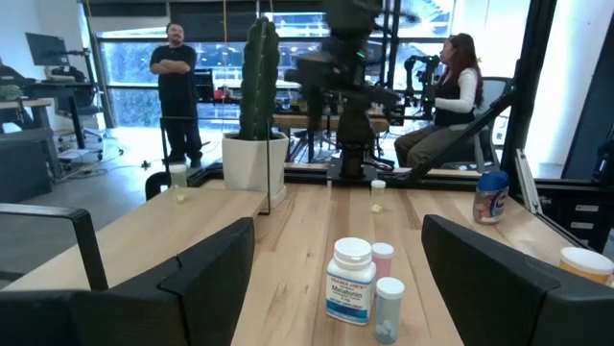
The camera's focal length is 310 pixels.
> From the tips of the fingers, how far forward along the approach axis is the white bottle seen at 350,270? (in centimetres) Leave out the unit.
16.7
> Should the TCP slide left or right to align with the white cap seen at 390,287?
right
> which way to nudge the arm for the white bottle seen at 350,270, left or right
right
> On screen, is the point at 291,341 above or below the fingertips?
below
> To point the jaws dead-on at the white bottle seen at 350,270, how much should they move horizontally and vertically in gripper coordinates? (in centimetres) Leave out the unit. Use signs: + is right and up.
(3.1, -14.2)
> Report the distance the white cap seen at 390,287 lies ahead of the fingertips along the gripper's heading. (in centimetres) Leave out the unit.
14.6
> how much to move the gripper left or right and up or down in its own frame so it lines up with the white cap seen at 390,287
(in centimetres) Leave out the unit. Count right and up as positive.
(6.7, -14.6)
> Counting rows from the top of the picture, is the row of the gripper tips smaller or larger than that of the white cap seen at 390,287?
smaller
